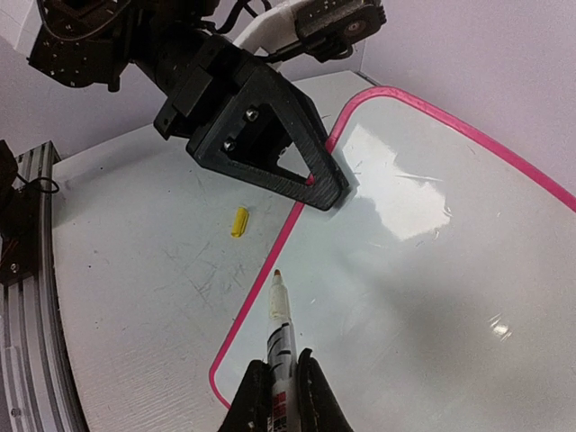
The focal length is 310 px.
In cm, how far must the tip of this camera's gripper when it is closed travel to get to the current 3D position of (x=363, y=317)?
8.7

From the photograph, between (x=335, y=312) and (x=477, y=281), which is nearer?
(x=477, y=281)

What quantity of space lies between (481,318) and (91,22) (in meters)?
0.302

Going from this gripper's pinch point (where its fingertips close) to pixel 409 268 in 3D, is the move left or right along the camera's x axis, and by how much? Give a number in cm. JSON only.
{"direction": "right", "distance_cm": 6.5}

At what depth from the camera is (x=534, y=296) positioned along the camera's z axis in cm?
11.5

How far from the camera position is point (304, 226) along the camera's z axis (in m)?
0.187

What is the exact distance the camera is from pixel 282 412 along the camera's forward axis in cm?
7.1

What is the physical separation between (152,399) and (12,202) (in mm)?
341

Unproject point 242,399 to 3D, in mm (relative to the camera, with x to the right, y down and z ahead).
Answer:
(-10, 45, 67)

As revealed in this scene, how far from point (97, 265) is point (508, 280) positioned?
16.95 inches

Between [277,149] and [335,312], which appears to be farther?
[277,149]

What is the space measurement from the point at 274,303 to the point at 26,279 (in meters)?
0.414

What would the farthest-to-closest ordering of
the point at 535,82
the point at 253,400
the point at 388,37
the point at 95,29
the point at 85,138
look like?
the point at 388,37
the point at 85,138
the point at 535,82
the point at 95,29
the point at 253,400

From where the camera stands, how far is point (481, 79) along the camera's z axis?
0.454 m

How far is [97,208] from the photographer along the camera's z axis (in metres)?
0.424

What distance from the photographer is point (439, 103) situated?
0.567m

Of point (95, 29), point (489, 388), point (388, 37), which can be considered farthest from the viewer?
point (388, 37)

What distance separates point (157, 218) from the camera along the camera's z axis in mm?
415

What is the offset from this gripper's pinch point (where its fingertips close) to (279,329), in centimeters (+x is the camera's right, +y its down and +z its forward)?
(-0.3, -1.2, 0.8)

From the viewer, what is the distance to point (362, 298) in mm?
168

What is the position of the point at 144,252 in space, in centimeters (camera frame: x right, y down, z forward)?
(-17.9, 4.6, 37.8)

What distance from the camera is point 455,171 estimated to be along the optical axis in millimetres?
135

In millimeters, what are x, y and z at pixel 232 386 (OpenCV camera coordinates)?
(-41, 144, 235)

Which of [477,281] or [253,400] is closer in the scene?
[253,400]

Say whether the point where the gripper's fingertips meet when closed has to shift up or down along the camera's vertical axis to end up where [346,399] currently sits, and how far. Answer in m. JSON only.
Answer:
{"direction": "down", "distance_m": 0.064}

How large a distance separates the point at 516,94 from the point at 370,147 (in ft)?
1.530
